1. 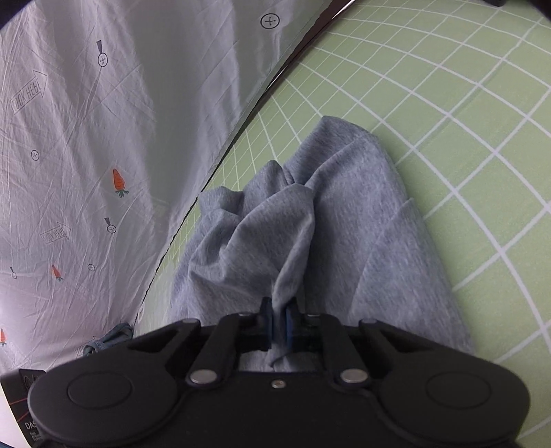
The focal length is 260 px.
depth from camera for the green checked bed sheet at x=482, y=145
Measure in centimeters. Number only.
11.4

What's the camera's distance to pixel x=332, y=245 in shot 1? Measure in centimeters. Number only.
15.4

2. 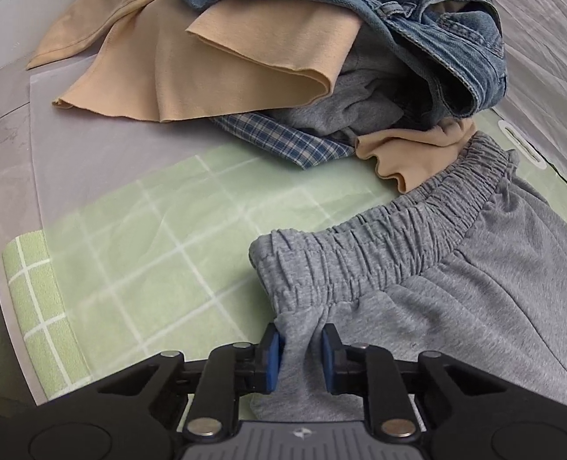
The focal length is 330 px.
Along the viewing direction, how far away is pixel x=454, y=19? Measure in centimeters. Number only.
19.8

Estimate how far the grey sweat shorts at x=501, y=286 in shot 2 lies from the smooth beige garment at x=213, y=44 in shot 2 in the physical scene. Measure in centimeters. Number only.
26.0

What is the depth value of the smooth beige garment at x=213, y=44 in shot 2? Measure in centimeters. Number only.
19.9

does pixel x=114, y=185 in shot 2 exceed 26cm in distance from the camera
No

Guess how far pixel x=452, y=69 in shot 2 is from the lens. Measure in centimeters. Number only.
18.1

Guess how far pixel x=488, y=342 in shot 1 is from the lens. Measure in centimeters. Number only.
8.6

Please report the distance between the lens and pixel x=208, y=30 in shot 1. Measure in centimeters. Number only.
29.2

